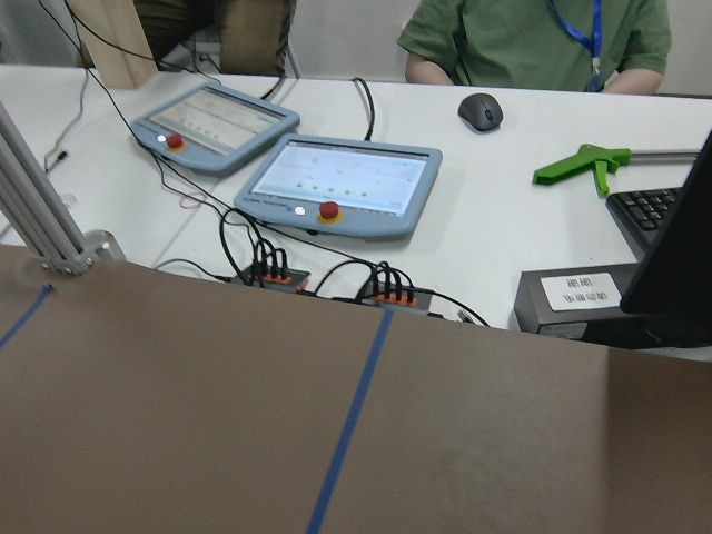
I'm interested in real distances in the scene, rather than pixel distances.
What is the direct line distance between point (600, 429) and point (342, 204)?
404mm
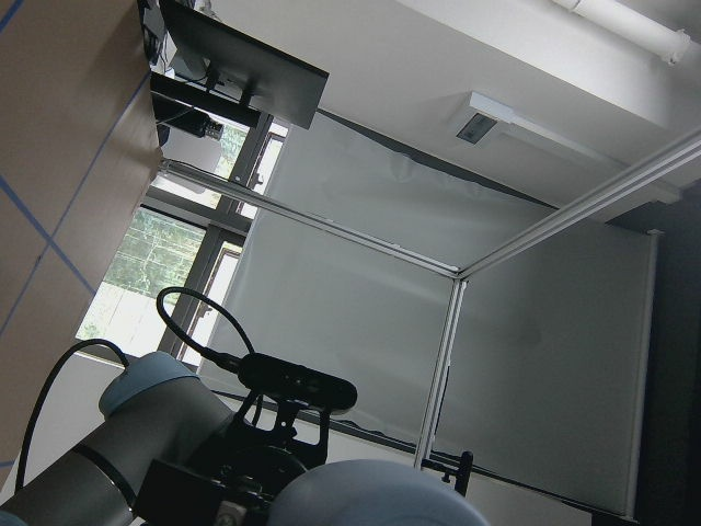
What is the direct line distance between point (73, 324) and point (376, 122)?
2369mm
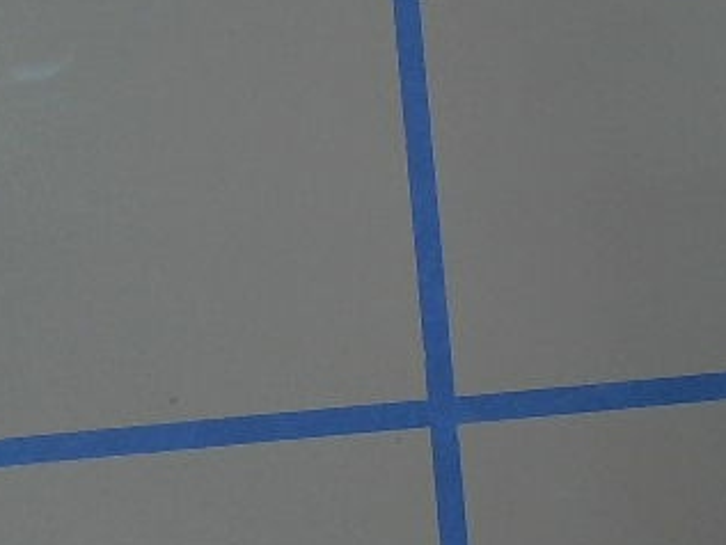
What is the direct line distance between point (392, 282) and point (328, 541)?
96mm
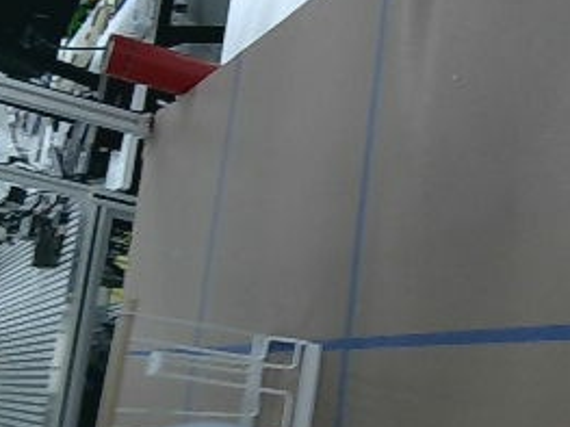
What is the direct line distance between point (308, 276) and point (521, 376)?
381mm
